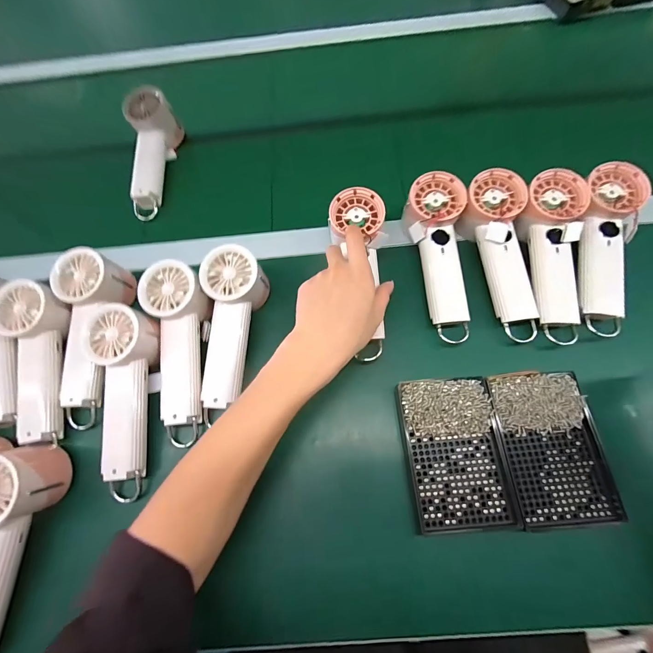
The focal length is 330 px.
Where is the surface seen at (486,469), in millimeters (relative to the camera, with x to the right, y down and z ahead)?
(152, 136, 313)

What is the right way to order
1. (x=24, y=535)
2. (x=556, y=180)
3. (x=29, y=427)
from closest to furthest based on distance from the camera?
(x=24, y=535), (x=29, y=427), (x=556, y=180)

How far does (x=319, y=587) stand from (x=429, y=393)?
0.249 metres

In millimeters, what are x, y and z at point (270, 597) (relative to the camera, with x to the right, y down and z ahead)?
(-57, 276, 334)

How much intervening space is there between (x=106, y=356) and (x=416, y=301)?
1.104 feet

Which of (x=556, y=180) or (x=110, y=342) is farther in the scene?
(x=556, y=180)

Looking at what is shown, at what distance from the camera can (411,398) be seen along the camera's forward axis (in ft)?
1.078

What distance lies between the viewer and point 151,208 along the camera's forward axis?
1.542ft

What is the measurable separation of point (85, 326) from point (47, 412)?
9.9 cm

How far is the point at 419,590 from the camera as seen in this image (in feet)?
1.233

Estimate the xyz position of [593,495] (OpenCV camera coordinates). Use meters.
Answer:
(0.243, 0.154, 0.300)

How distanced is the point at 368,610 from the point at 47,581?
33.0 centimetres

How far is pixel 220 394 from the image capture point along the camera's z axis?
340 millimetres

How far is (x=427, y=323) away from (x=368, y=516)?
0.249 meters

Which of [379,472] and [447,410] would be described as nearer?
[447,410]

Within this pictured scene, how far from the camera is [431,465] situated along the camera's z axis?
1.036 feet

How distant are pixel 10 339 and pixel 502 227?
1.818 feet

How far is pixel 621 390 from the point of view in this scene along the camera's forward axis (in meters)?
0.380

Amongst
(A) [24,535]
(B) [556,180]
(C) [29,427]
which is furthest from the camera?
(B) [556,180]

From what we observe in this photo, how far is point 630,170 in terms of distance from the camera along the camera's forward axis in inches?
14.53

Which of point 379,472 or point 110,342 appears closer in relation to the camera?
point 110,342

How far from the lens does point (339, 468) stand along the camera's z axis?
420 mm

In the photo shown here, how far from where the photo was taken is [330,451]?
0.418 metres
